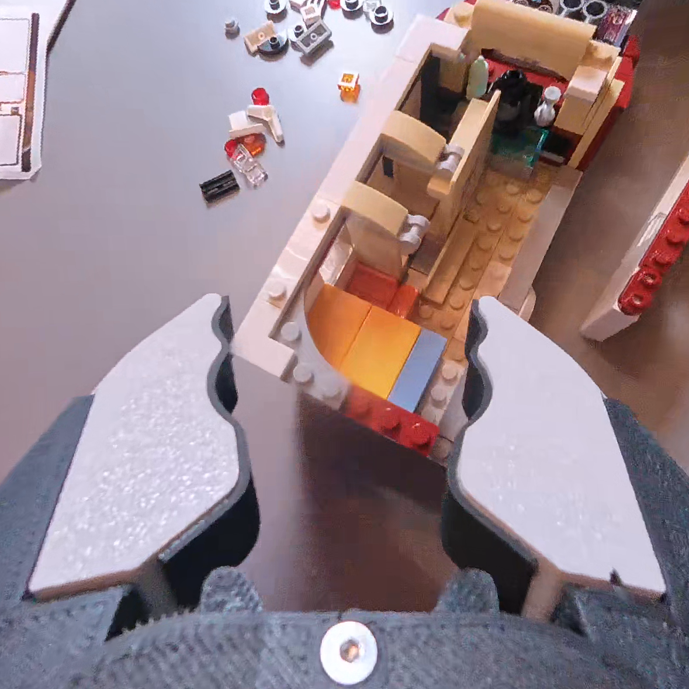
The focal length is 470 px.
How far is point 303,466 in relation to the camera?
0.586 feet

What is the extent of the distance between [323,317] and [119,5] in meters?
0.226

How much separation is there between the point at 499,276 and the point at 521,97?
56mm

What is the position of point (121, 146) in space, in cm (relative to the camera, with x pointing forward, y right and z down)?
(22.2, -10.5, -9.4)

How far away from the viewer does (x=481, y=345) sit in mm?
104

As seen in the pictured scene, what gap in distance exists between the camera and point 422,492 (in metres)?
0.171

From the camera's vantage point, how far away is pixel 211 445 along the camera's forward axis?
0.263ft

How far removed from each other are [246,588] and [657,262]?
0.146 meters

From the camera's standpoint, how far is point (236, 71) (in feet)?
0.731

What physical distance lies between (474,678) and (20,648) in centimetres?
5.0

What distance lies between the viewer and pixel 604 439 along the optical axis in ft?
0.265

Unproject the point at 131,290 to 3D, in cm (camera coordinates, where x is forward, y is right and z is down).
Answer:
(20.5, -9.2, -2.3)

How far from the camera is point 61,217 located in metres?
0.218

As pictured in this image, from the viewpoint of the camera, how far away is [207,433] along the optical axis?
8.2 cm

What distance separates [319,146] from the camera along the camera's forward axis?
20.8 centimetres

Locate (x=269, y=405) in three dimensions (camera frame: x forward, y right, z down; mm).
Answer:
(186, -29, 24)

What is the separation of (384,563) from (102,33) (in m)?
0.283
